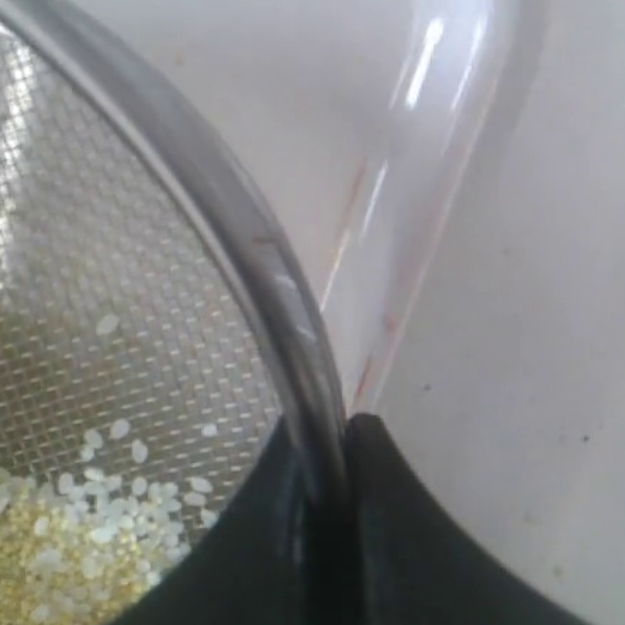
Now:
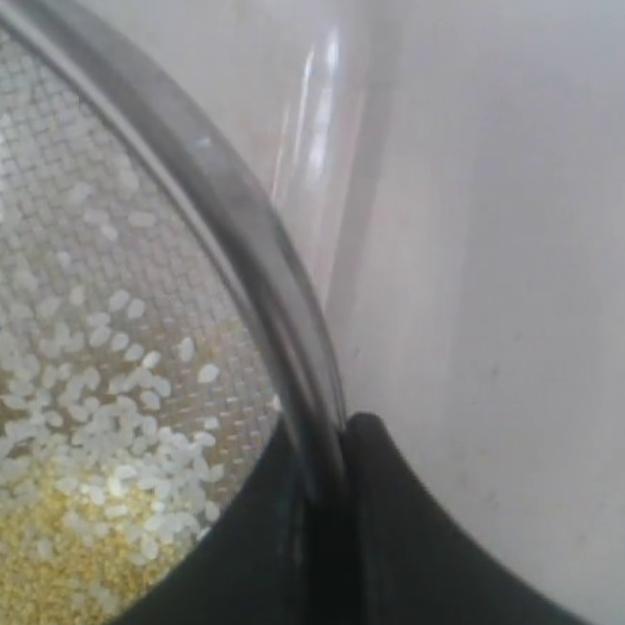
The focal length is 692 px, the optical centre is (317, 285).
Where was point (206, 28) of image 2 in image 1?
out of view
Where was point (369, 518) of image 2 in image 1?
on the gripper
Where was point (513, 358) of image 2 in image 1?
[609, 416]
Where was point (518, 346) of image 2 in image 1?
[619, 404]
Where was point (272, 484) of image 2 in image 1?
on the gripper
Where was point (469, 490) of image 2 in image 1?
[527, 556]
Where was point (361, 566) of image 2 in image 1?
on the gripper
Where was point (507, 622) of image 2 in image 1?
on the gripper
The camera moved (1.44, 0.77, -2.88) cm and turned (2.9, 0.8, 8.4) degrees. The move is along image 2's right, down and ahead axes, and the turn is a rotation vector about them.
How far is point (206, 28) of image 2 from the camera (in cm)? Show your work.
In image 1: out of view, so can't triangulate
Estimated depth ≈ 16.5 cm
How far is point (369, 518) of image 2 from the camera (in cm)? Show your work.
In image 1: it moves with the camera, so can't triangulate
Estimated depth ≈ 8.4 cm
